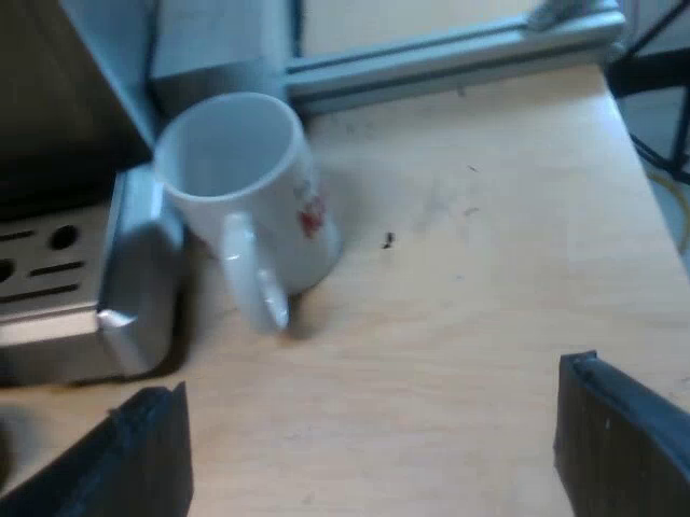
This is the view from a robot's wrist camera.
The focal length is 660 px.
How far is the white mug from me, looking through this camera? No need to be exact. Reply in plain English. -> 40 centimeters from the camera.
will need to grip the white mug, how wide is it
No need to be exact. Reply in plain English. -> I'd put it at 7 centimeters.
Tell me the actual length of the white mug. No need to be exact. Reply in plain English. -> Estimated 12 centimeters.
